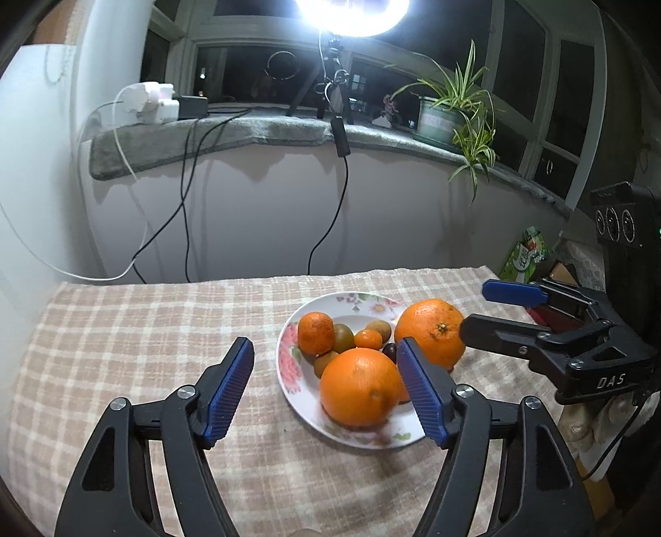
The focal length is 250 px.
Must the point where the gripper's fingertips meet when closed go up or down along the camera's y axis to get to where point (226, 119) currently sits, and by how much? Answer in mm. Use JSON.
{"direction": "up", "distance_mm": 274}

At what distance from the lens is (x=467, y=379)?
25.3cm

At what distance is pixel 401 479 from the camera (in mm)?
156

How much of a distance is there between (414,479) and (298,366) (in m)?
0.152

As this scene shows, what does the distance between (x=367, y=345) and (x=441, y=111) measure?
532 millimetres

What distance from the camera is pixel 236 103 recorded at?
34.88 inches

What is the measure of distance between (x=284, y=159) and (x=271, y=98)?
0.811 metres

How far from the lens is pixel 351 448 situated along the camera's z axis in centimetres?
18.2

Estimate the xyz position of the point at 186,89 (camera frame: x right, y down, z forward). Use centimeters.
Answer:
(-59.2, -78.9, 73.9)

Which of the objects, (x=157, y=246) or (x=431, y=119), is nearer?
(x=157, y=246)

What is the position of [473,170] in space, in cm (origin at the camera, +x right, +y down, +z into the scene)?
(26.4, -18.6, 37.0)

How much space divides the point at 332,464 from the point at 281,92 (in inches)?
48.76

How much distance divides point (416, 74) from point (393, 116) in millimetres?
305

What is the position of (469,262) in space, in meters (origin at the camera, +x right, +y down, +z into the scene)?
(0.444, -0.037, 0.696)

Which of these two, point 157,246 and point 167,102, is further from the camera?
point 157,246

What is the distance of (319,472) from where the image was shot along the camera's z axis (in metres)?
0.160

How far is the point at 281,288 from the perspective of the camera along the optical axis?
1.086ft

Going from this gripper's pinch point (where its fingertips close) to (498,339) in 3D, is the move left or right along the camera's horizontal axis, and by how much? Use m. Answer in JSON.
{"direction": "right", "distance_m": 0.090}

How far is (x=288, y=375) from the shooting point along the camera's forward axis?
0.204 meters

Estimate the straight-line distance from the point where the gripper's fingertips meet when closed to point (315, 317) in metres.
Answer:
0.096

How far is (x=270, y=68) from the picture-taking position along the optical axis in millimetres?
820

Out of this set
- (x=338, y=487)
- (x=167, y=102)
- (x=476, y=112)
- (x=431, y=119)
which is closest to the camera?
(x=338, y=487)

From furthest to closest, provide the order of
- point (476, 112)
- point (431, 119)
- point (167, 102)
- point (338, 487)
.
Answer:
point (431, 119) → point (476, 112) → point (167, 102) → point (338, 487)

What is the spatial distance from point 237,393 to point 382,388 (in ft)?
0.348

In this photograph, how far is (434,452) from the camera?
17.7cm

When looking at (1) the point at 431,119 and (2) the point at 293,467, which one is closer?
(2) the point at 293,467

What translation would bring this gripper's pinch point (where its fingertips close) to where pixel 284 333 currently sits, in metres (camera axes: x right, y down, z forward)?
(-0.038, 0.021, 0.104)
